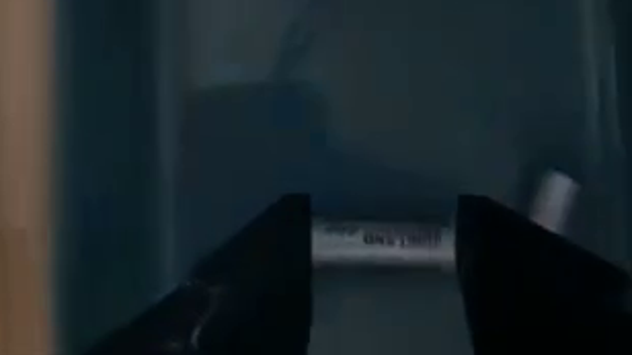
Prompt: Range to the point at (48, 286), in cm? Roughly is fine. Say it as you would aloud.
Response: Sixteen centimetres.

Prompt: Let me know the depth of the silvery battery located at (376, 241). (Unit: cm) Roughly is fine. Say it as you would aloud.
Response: Seventeen centimetres.

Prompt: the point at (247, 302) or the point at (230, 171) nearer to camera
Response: The point at (247, 302).

